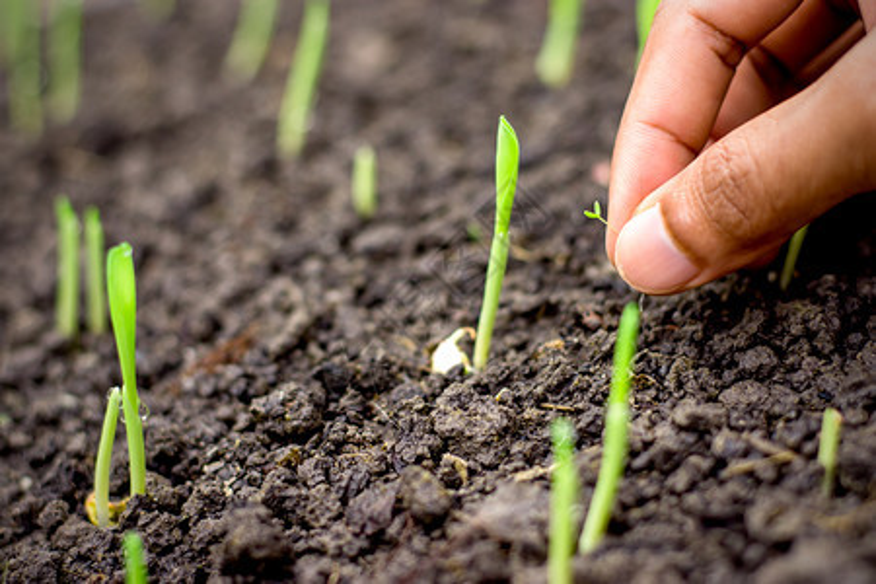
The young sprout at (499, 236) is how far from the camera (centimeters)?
20.8 centimeters from the camera.
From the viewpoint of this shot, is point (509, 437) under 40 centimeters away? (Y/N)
Y.
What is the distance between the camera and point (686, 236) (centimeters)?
It's about 18.5 centimeters away.
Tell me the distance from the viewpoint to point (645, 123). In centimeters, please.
Depth: 20.9 centimeters.
